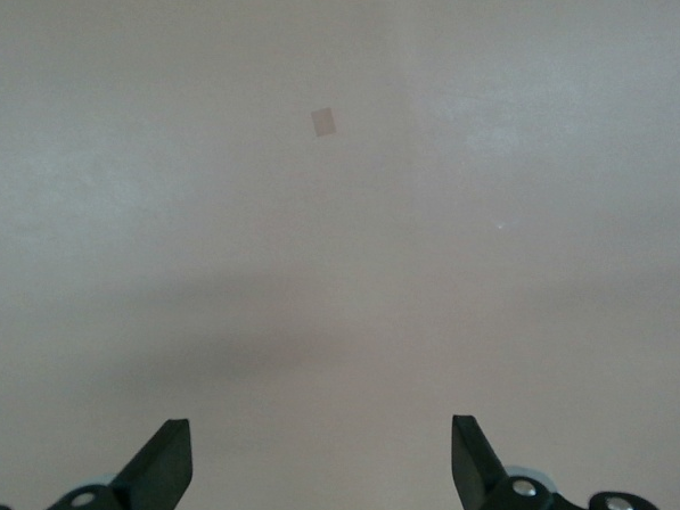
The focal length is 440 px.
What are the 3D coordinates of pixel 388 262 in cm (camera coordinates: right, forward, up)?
(5.9, 52.7, -0.9)

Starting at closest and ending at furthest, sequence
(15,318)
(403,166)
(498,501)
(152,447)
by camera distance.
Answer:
(498,501)
(152,447)
(403,166)
(15,318)

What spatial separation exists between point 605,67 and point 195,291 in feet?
1.764

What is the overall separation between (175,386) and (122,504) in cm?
48.2

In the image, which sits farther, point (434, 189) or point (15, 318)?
point (15, 318)

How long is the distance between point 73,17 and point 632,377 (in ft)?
2.565

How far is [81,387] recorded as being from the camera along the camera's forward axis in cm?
56.3

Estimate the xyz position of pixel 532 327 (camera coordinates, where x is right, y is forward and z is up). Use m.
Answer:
(0.235, 0.531, -0.088)

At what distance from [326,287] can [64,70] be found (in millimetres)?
385

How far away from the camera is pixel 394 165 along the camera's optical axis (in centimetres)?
50.8

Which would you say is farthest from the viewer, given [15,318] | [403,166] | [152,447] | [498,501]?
[15,318]

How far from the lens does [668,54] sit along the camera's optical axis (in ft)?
1.563

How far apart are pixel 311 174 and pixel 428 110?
0.151m

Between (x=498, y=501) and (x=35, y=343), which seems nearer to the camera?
(x=498, y=501)

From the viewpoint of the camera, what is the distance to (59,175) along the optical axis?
521 millimetres

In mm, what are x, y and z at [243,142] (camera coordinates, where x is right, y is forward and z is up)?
(-110, 508, 128)

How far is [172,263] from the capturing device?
0.533m

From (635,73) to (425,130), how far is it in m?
0.241

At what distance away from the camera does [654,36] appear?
1.556ft

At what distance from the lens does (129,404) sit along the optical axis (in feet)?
1.849

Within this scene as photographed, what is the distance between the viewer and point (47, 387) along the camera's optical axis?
1.850 feet

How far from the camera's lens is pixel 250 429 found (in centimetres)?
56.4

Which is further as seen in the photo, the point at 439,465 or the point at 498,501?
the point at 439,465
